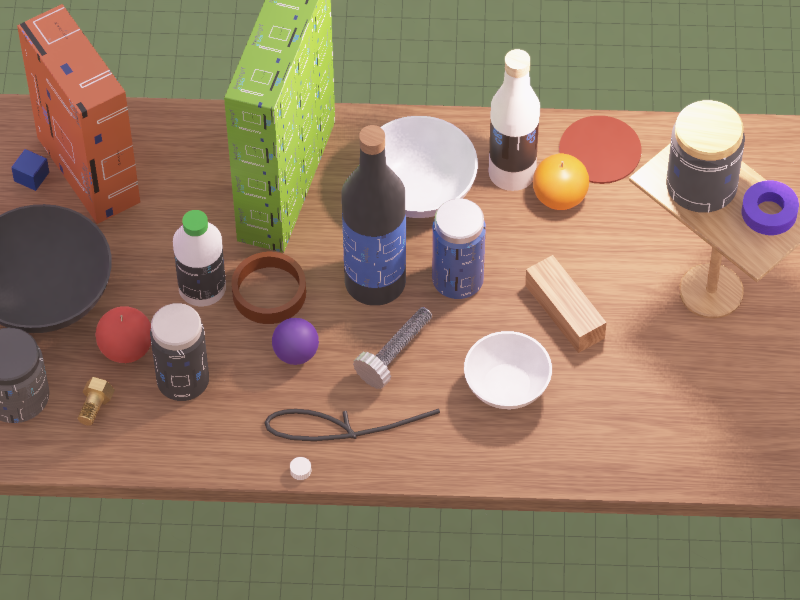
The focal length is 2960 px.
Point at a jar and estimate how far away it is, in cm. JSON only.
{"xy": [179, 352], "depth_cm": 346.6}
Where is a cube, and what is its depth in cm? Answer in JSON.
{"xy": [30, 169], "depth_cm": 370.8}
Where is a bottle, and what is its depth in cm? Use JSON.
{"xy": [374, 225], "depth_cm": 348.8}
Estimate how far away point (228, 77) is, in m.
4.865
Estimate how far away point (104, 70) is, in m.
3.542
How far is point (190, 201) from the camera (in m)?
3.720
